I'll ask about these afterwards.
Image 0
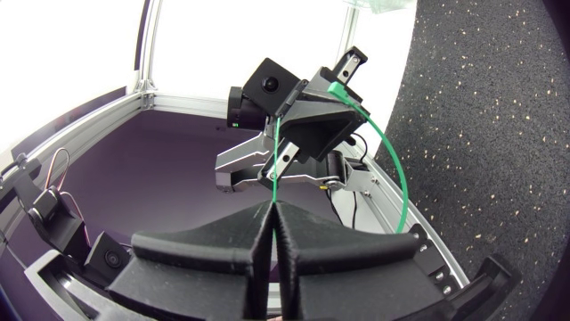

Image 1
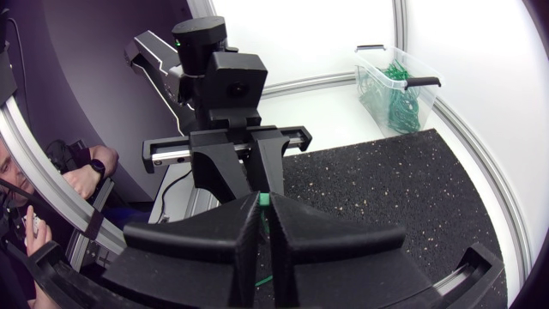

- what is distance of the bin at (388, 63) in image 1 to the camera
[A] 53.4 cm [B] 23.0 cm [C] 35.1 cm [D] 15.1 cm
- [A]
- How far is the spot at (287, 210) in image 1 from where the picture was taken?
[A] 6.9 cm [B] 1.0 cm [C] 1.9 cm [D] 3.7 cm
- [A]
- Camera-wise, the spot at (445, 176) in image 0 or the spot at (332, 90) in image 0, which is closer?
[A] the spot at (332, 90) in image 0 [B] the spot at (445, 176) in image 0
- [A]
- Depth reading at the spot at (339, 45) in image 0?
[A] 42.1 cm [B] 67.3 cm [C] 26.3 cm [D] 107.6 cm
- [B]
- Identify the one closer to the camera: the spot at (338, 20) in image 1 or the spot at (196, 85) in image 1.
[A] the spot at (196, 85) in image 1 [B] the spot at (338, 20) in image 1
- [A]
